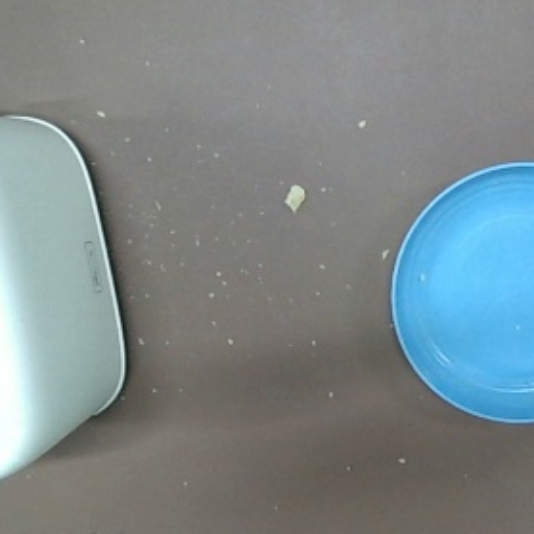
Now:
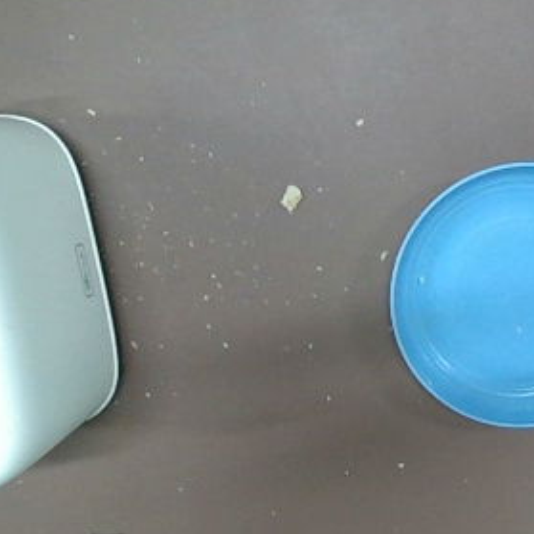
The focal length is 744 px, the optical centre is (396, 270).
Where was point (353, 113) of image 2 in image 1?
[355, 115]
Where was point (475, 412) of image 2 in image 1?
[475, 408]
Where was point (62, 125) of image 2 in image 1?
[72, 126]
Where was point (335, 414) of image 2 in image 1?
[338, 410]
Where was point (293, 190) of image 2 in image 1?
[297, 190]
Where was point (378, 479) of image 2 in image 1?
[379, 474]
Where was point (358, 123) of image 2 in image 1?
[361, 125]
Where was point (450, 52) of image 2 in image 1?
[450, 56]
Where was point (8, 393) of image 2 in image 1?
[20, 383]
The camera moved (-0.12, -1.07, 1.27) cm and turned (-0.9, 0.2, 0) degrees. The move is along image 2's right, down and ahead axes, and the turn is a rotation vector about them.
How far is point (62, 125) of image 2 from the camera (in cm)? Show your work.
In image 1: (72, 126)
Lens distortion: small
With the camera's turn undone = (72, 126) rotated by (0.9, -0.2, 0) degrees = (68, 114)
Shift in y = 114 - 125 = -11 px
Pixels from centre = 114 - 270 = -156 px
Depth = (focal length * move down - pixels from centre * move ahead) / shift = (744 * (-1.07) - (-156) * 1.27) / (-11) = (-796.08 - (-198.12)) / (-11) = -597.96 / (-11) = 54.4 cm
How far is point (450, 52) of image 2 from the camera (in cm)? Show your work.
In image 1: (450, 56)
Lens distortion: small
With the camera's turn undone = (450, 56) rotated by (0.9, -0.2, 0) degrees = (448, 43)
Shift in y = 43 - 52 = -9 px, too small to triangulate
Depth by eye ≈ 54.2 cm
